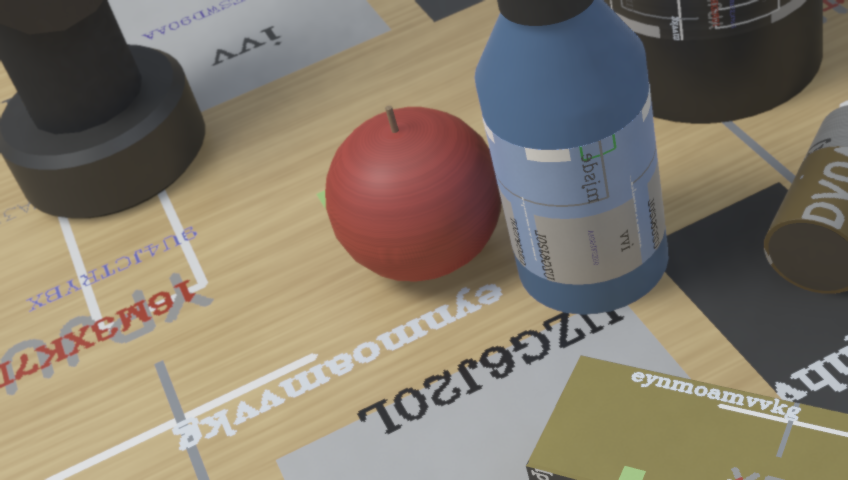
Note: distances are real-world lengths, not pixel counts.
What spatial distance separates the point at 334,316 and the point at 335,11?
0.207 m

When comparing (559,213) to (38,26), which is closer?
(559,213)

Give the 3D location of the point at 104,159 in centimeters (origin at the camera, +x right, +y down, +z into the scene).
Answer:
(-12.9, -3.3, 51.4)

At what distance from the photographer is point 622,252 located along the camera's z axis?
42.0cm

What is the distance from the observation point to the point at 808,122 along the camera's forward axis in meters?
0.486

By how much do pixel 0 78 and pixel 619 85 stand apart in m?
0.376

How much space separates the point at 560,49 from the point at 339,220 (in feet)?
0.356

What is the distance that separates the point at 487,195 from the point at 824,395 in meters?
0.129

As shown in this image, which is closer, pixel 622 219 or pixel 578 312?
pixel 622 219

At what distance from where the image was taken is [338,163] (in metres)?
0.444

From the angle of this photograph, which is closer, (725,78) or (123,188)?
(725,78)

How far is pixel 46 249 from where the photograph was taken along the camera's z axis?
52.9 centimetres

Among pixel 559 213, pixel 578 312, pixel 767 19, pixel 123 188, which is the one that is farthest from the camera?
pixel 123 188

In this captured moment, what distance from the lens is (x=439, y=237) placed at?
43.2 cm

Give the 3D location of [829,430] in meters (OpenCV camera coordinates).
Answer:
(0.108, 0.051, 0.339)

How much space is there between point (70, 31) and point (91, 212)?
0.078 meters

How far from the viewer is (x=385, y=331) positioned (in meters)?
0.452

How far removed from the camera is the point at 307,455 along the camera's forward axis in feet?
1.374

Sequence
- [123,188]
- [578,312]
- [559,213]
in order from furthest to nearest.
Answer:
1. [123,188]
2. [578,312]
3. [559,213]

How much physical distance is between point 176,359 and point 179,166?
0.106 meters

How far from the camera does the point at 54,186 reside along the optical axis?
522 mm

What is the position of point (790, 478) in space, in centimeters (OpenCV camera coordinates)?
(9.5, 6.2, 33.1)

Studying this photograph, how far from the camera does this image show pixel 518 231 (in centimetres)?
42.7
